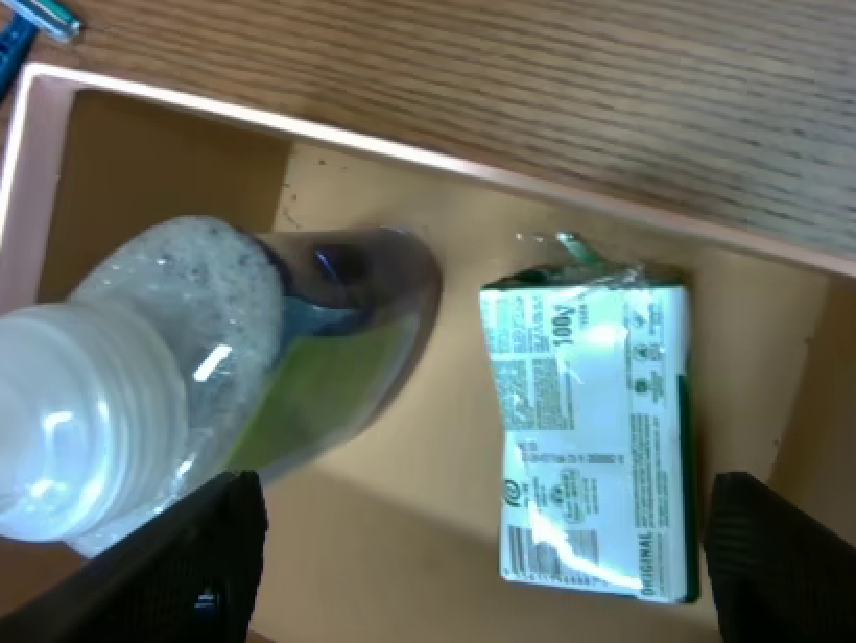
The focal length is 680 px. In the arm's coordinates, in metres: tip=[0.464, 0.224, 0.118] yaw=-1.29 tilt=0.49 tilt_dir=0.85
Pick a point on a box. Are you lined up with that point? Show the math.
Box: at (836, 341)
Where the gripper would land: (572, 385)
Gap right in the image: about 0.070 m
Gap up in the image: about 0.012 m
Image right, in the arm's axes = (cos(yaw), sin(yaw)) = (cos(-1.29), sin(-1.29)) = (0.277, -0.961)
Image up, in the arm's axes = (-sin(yaw), cos(yaw)) = (0.961, 0.277)
Move = gap right * image right + gap up * image up = 0.070 * (0.277, -0.961) + 0.012 * (0.961, 0.277) = (0.031, -0.064) m
New position = tip + move = (0.464, 0.224) + (0.031, -0.064) = (0.495, 0.160) m
Distance to move = sqrt(0.031^2 + (-0.064)^2) = 0.071 m
Lined up (within 0.02 m)? 0.071 >= 0.02, so no
